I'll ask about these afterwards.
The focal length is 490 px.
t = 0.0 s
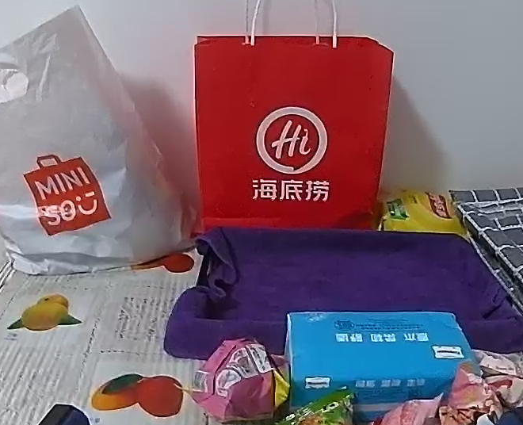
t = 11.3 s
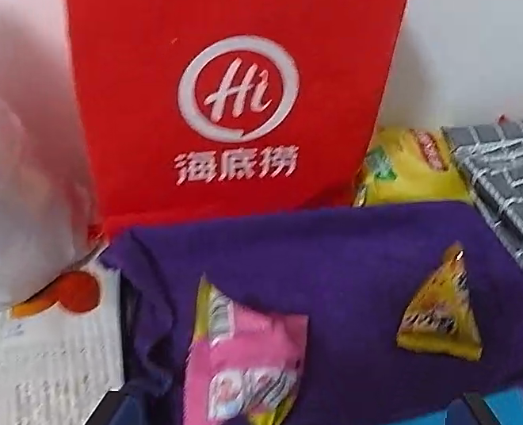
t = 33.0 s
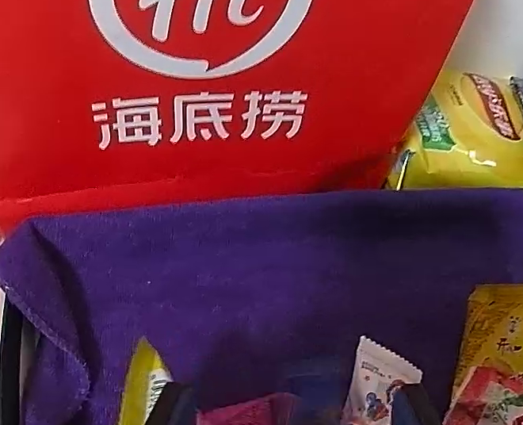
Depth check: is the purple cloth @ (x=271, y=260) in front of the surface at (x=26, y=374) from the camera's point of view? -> No.
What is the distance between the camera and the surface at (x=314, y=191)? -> 266 millimeters.
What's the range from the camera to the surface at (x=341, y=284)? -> 262 millimeters.
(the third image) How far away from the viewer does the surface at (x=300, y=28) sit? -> 185 millimeters.
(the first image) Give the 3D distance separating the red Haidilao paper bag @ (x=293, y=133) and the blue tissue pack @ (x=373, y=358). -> 305 millimeters.
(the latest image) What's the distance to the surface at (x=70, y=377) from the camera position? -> 205 millimeters.
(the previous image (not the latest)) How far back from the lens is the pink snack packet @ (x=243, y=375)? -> 268 millimeters.
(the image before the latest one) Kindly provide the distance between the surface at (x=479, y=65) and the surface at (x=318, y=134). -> 277 millimeters.
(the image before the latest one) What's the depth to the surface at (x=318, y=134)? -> 380 millimeters.
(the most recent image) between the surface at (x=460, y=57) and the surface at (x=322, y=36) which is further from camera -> The surface at (x=460, y=57).
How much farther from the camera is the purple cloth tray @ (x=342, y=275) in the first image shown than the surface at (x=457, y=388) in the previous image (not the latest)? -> 253 millimeters.
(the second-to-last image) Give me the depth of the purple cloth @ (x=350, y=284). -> 402 millimeters.
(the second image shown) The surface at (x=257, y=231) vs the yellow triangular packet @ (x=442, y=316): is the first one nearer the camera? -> No.
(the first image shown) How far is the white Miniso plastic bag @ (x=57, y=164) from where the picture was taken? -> 524 millimeters.
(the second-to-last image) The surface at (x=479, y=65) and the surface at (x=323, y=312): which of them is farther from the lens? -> The surface at (x=479, y=65).
